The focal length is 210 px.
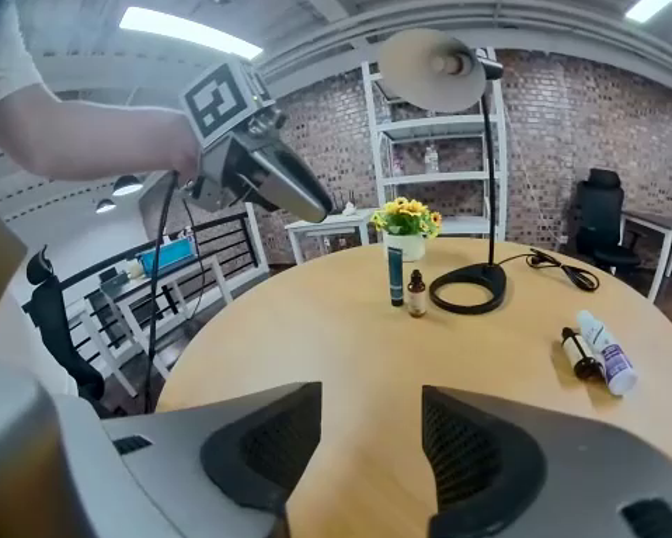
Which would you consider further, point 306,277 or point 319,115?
point 319,115

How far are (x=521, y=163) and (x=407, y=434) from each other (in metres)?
2.522

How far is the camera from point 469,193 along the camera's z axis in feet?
6.130

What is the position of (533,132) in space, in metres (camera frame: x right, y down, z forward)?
(1.861, -1.406, 1.328)

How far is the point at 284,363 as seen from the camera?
0.307 m

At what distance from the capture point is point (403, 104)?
6.073 feet

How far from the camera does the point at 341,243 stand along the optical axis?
9.186 ft

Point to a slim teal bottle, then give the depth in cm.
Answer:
(394,274), 36.9 cm

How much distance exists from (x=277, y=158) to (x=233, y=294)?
9.966 feet

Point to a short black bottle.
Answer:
(580, 351)

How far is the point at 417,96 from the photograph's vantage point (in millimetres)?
277

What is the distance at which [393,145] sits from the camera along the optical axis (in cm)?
206.3

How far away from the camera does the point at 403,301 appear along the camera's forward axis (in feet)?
1.276

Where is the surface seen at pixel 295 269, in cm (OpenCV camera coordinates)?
(-14.1, -0.1, 74.0)

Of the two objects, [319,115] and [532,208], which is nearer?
[532,208]

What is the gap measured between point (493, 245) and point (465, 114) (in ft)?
7.028

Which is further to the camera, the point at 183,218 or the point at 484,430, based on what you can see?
the point at 183,218

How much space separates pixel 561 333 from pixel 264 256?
3.605 m

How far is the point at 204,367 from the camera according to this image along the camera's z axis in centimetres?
32.8
